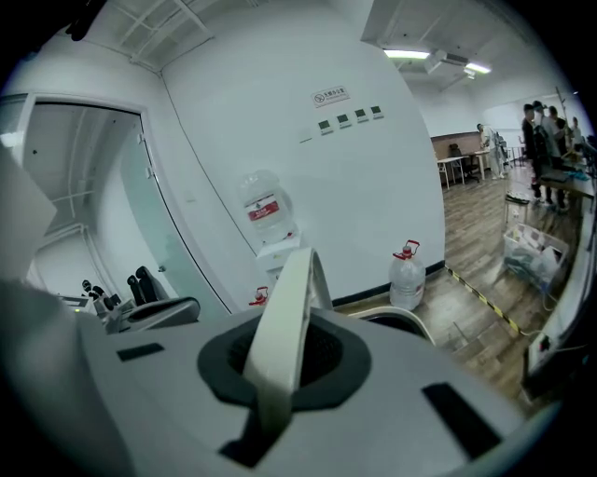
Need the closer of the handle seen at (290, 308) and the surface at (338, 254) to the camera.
the handle seen at (290, 308)
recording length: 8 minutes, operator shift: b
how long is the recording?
the recording is 8 minutes long.
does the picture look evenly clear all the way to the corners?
no, the corners are dark and distorted
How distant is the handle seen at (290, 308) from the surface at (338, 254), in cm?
about 102.3 centimeters
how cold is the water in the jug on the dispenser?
can't tell from a photo
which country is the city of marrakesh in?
morocco
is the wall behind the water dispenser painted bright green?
no, it's white
